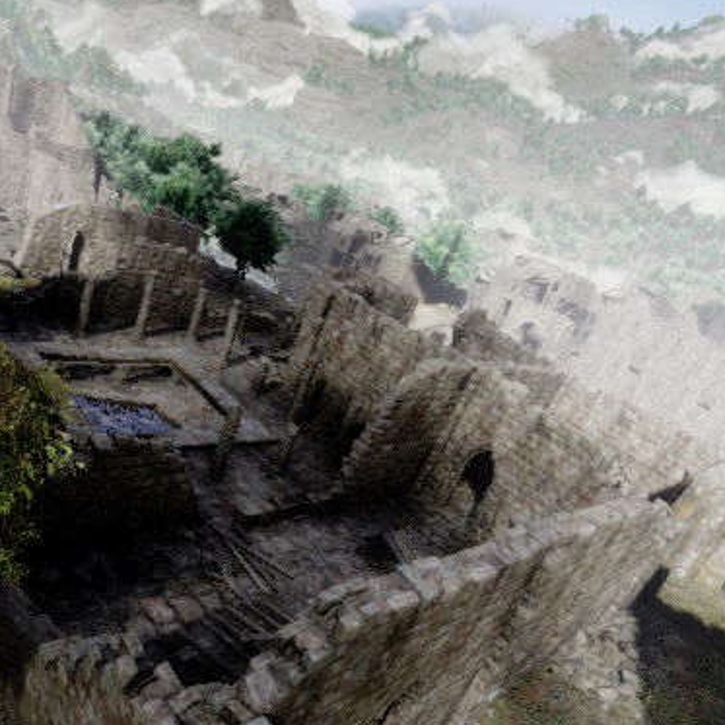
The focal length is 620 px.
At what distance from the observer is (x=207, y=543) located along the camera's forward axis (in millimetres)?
20076

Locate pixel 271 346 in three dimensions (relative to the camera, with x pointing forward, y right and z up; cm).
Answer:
(4128, -612, 85)

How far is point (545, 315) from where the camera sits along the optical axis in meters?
79.8

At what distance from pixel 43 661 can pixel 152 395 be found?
1945 cm

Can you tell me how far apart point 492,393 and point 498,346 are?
11293mm

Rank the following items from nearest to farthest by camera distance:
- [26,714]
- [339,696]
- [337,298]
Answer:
[339,696], [26,714], [337,298]

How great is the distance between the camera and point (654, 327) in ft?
233

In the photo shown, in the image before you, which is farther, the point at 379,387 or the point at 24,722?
the point at 379,387

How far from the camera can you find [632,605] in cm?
2645

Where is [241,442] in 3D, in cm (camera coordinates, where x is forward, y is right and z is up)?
(2770, -550, -370)

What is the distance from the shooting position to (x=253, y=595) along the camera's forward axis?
62.0ft

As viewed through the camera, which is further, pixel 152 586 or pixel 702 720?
pixel 702 720

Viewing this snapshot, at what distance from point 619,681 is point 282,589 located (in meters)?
11.8

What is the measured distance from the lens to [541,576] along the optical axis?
570 inches

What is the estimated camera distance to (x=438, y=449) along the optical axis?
94.3ft

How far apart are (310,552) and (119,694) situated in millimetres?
13169

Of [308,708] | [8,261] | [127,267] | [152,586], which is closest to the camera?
[308,708]

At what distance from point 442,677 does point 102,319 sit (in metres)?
29.9

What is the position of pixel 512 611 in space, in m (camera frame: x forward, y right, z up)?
(14.64, 3.60, -6.05)

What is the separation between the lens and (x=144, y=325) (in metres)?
35.3

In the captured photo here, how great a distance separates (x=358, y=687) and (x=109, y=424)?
19047mm

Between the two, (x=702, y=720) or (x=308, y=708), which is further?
(x=702, y=720)

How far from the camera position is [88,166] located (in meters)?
63.2
